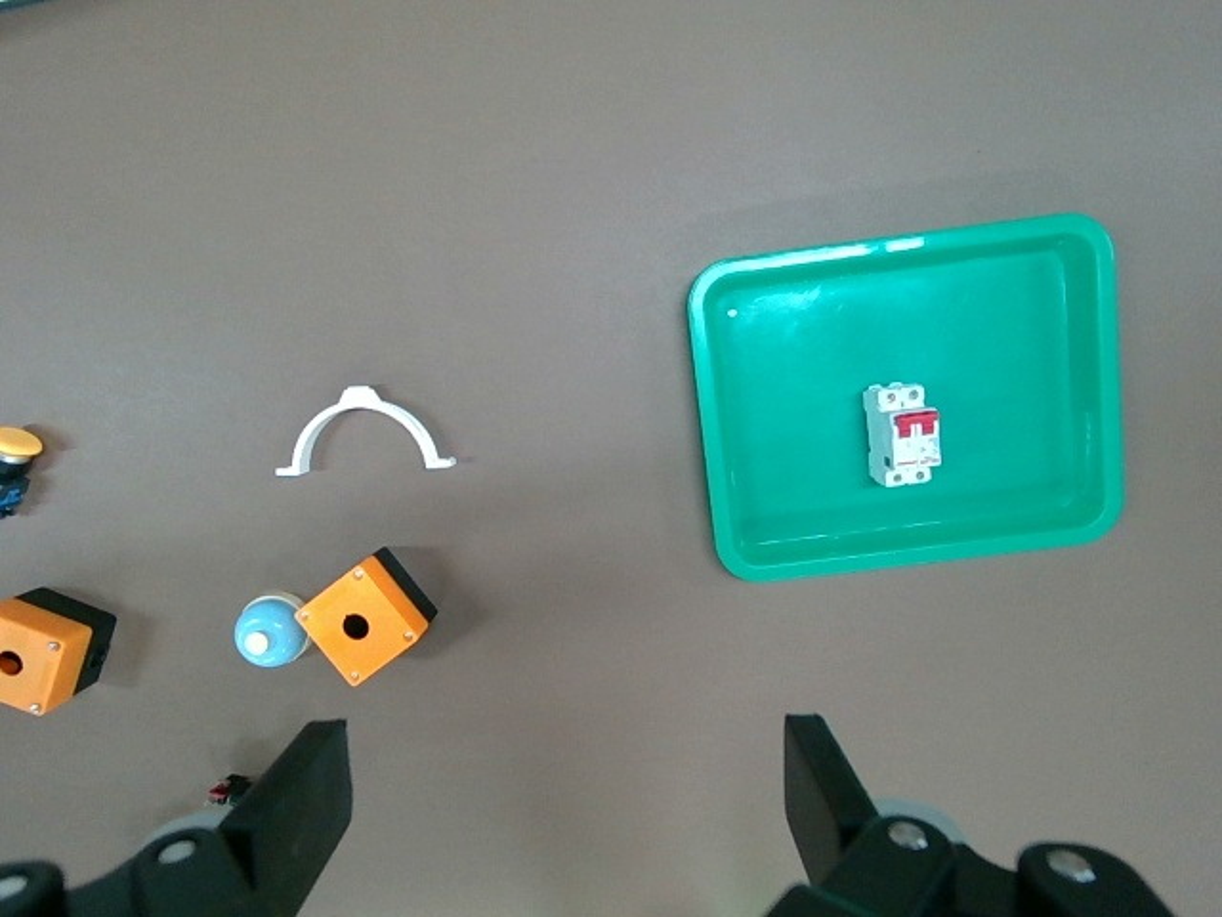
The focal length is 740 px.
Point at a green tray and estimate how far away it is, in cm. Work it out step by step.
Pixel: (995, 314)
Opposite edges: (702, 424), (1117, 373)
Span in pixels = √((1117 − 702)² + (424 − 373)²) = 418 px
Physical span ≈ 32.8 cm
Distance = focal length × physical span ÷ span in pixels = 740 × 32.8 ÷ 418 = 58.1 cm
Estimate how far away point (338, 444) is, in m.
0.639
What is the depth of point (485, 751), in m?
0.675
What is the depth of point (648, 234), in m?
0.605
